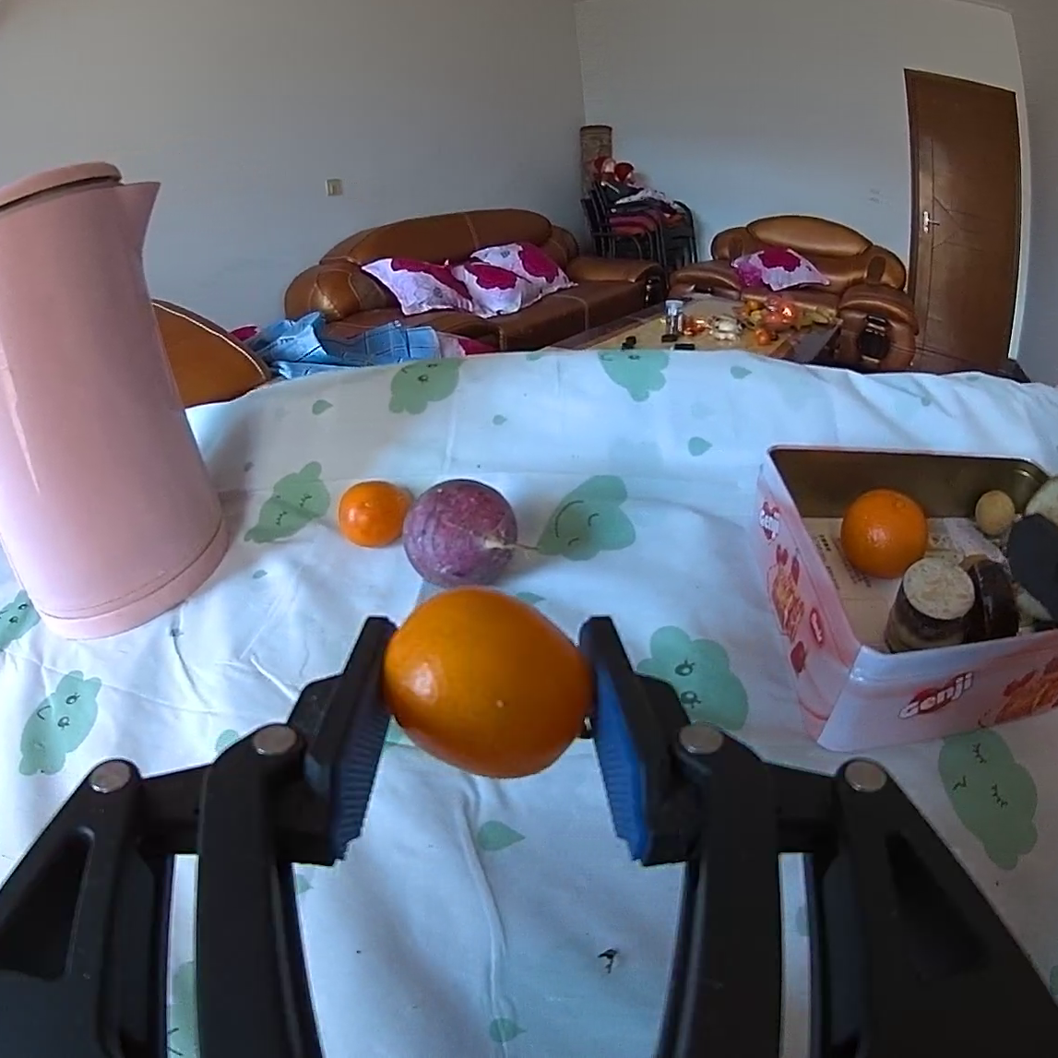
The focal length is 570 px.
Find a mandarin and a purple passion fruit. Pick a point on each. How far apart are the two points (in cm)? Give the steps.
Mandarin: pixel (373, 512), depth: about 28.7 cm
Purple passion fruit: pixel (460, 544), depth: about 24.0 cm
Gap across the image: about 4.9 cm
Depth gap = 28.7 - 24.0 = 4.7 cm
Total distance = sqrt(gap across the image^2 + depth gap^2) = sqrt(4.9^2 + 4.7^2) = 6.8 cm
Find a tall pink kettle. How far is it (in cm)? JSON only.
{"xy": [62, 413], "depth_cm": 21.0}
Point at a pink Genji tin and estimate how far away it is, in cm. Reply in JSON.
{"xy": [920, 690], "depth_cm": 13.7}
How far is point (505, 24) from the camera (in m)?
2.977
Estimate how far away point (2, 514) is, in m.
0.214
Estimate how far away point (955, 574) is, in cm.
17.1
